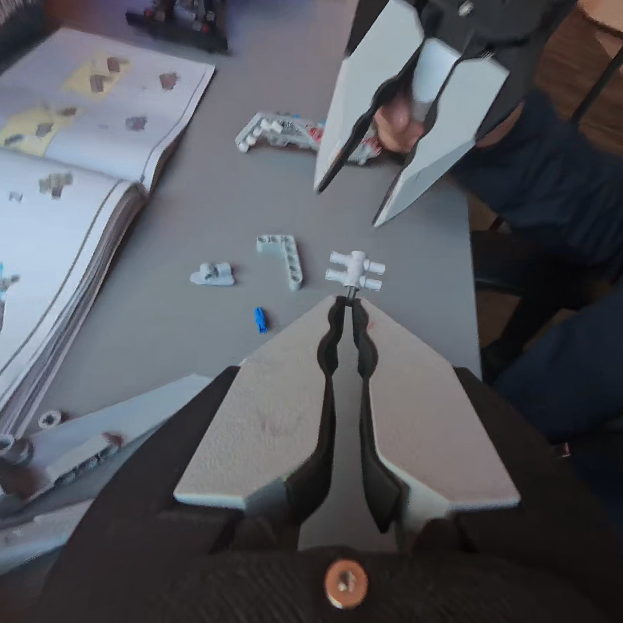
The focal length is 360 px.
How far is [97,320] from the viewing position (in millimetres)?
191

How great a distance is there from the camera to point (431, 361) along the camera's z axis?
0.093 m

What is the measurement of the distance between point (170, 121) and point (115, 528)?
304mm

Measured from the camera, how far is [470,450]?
0.068 m

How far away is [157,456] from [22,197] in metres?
0.192

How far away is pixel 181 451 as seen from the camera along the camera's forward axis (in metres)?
0.074

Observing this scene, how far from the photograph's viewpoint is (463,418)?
75mm

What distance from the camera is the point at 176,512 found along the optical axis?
6.3cm

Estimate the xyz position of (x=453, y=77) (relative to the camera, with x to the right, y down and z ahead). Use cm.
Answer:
(7.2, -11.4, 18.0)

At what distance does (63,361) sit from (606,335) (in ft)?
0.983

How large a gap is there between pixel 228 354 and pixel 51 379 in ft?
0.245

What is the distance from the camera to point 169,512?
2.49 inches

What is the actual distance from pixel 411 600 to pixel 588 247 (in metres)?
0.392

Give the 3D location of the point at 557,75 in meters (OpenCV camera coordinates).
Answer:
(2.085, -1.953, 2.929)

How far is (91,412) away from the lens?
0.541 feet

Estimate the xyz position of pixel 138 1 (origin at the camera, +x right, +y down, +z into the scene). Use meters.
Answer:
(-0.175, -0.318, 0.420)

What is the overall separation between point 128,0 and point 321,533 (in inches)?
20.64

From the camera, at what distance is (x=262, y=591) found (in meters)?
0.047
